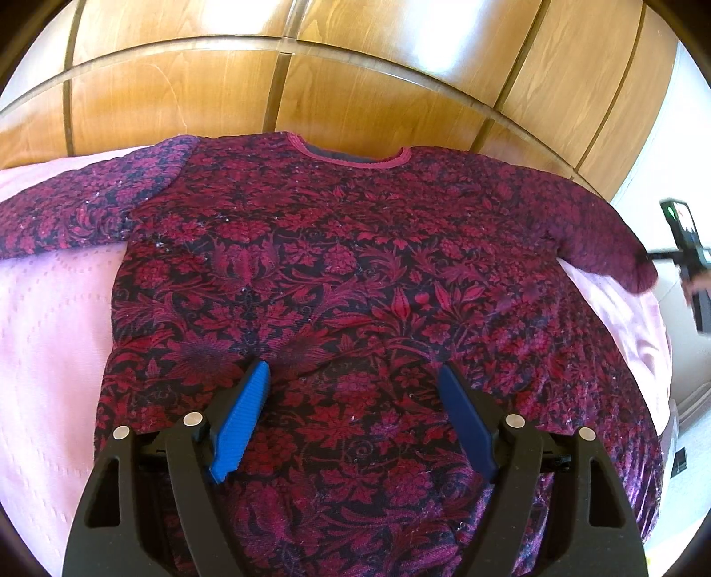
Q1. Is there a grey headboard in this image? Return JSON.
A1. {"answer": false}

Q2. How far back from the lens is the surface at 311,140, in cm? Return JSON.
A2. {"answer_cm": 37.8}

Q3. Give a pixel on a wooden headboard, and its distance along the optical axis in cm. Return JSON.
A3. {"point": [355, 80], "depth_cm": 31.5}

